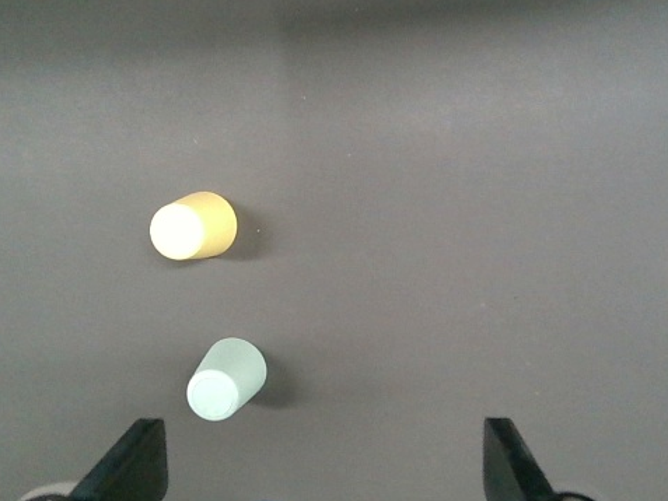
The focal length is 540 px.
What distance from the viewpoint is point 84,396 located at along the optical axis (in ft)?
2.227

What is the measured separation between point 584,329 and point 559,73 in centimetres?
28.5

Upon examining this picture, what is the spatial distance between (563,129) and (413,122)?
0.531 feet

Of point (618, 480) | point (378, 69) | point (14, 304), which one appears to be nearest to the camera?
point (378, 69)

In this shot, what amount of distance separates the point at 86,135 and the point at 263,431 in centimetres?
40.9

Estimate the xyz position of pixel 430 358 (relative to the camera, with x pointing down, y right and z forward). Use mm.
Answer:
(126, 113, 628)

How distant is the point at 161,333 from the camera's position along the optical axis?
657mm

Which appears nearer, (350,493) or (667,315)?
(667,315)

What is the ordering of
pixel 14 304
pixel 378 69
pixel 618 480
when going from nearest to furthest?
pixel 378 69 → pixel 618 480 → pixel 14 304

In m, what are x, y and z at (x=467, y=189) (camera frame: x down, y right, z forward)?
(-0.067, 0.148, 0.596)

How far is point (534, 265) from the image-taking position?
0.600 m

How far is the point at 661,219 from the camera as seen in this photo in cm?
57.9

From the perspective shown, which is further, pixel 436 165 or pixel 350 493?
pixel 350 493

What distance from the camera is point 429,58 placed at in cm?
58.0

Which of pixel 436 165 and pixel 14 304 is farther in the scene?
pixel 14 304

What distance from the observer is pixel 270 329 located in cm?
64.3

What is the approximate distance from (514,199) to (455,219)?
0.068 meters

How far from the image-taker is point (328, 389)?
646 mm

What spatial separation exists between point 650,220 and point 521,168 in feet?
0.500

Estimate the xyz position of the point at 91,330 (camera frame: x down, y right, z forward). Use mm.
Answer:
(98, -294, 666)

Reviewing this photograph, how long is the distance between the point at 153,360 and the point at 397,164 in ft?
1.227

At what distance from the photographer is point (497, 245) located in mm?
601

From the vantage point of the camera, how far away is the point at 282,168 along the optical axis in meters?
0.614
